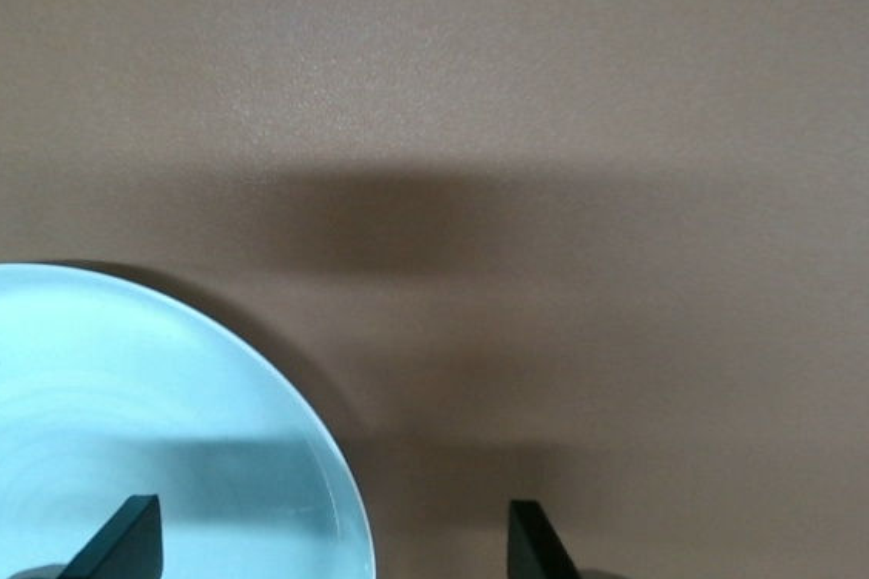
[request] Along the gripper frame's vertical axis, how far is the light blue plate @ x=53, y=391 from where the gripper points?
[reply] 30 mm up
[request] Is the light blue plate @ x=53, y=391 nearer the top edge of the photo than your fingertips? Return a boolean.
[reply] true
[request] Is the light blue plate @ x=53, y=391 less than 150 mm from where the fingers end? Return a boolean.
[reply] true
